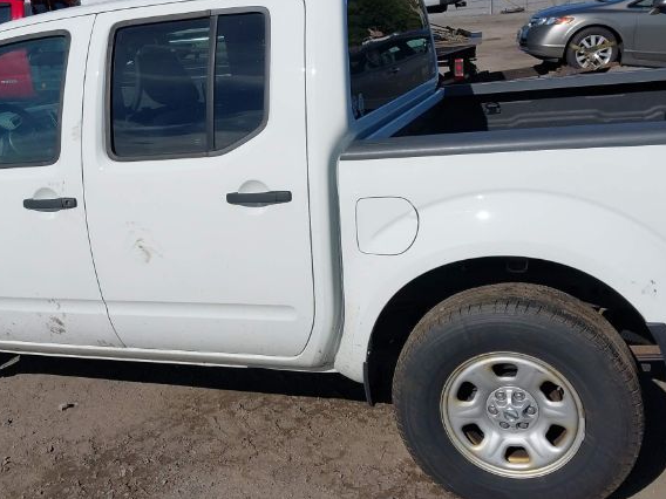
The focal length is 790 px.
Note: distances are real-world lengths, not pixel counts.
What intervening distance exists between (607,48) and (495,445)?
10.9 meters

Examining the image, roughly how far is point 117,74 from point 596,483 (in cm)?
233

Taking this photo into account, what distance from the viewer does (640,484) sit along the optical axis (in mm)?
3048

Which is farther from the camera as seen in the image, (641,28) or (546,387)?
(641,28)

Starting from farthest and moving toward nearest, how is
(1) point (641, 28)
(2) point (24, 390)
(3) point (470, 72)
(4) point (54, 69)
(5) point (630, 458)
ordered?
1. (1) point (641, 28)
2. (3) point (470, 72)
3. (2) point (24, 390)
4. (4) point (54, 69)
5. (5) point (630, 458)

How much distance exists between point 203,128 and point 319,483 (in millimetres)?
1484

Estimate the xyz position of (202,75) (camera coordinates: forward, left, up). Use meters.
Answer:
(3.00, 0.51, 0.67)

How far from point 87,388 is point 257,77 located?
2083 millimetres

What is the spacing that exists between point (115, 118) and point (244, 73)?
577mm

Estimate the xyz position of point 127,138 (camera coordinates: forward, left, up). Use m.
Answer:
(3.07, 0.82, 0.44)

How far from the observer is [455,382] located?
2.80 metres

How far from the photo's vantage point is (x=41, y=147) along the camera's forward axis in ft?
10.5

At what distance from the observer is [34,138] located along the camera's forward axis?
324cm

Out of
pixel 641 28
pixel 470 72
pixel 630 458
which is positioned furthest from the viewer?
pixel 641 28

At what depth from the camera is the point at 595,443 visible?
8.89 feet

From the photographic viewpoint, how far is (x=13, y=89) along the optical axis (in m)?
3.42

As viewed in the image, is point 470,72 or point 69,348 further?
point 470,72

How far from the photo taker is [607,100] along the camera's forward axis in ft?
13.2

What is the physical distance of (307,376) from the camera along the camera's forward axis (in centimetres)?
411

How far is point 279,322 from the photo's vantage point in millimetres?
2991

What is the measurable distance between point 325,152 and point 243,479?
140 cm

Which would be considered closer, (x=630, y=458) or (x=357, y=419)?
(x=630, y=458)

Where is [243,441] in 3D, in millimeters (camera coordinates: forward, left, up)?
(3509, 402, -856)
